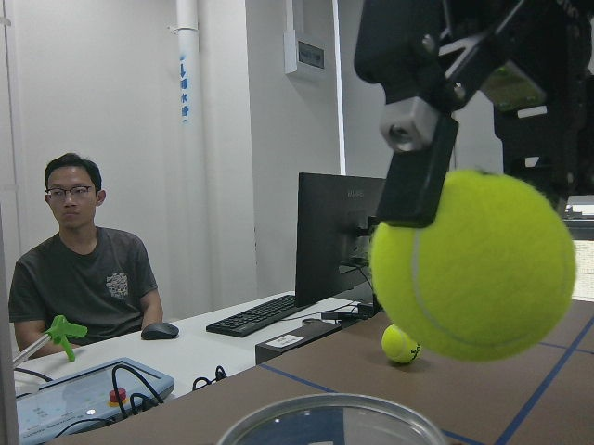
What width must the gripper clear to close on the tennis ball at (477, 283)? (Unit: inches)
about 2.7 in

